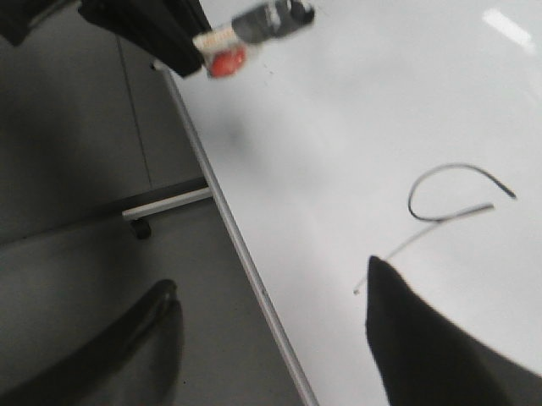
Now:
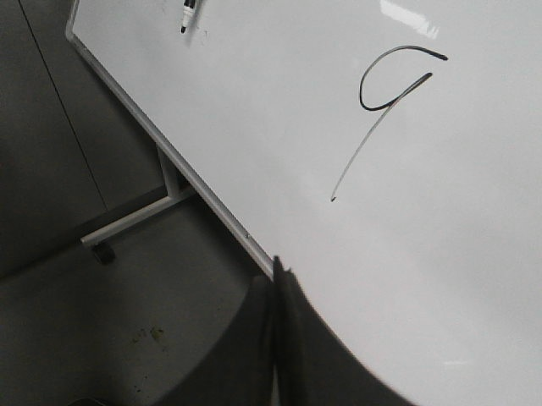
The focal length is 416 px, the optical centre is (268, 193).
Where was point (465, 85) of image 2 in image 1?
[528, 234]
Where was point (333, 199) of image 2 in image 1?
[355, 291]
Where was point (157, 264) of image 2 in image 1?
[187, 251]
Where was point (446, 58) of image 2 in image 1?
[514, 196]
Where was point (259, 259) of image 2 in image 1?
[271, 321]
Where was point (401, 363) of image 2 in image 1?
out of view
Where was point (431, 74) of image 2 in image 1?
[493, 206]
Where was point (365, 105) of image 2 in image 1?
[413, 212]
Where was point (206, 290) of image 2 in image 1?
[227, 288]
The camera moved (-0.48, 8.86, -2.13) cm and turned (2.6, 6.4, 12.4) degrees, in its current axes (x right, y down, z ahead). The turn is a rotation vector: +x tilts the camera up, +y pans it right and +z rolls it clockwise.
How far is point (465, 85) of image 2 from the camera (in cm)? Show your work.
Match in image 1: (528, 234)
Lens distortion: small
Corrected for the turn = (528, 234) rotated by (-2.6, -6.4, -12.4) degrees = (473, 201)
Parallax in y = 201 − 85 = 116 px
Pixels from centre = 201 − 193 = 8 px
Depth = (focal length × move down − pixels from centre × move ahead) / parallax = (416 × 8.86 − 8 × (-2.13)) / 116 = (3685.76 − (-17.04)) / 116 = 3702.8 / 116 = 31.9 cm
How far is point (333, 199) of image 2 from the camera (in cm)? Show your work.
Match in image 1: (355, 291)
Lens distortion: small
Corrected for the turn = (355, 291) rotated by (-2.6, -6.4, -12.4) degrees = (329, 293)
Parallax in y = 293 − 199 = 94 px
Pixels from centre = 293 − 193 = 100 px
Depth = (focal length × move down − pixels from centre × move ahead) / parallax = (416 × 8.86 − 100 × (-2.13)) / 94 = (3685.76 − (-213)) / 94 = 3898.76 / 94 = 41.5 cm
